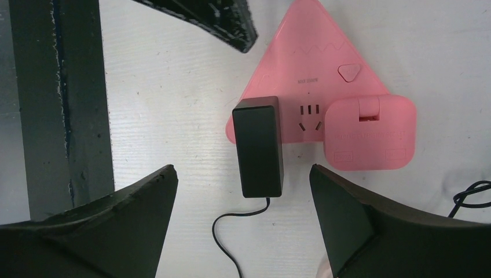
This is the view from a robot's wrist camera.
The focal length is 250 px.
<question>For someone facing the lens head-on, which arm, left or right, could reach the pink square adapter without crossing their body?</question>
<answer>Left.</answer>
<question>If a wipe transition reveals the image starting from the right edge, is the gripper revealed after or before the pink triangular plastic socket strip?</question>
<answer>After.</answer>
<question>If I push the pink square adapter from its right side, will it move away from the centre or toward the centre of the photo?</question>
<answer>Toward the centre.</answer>
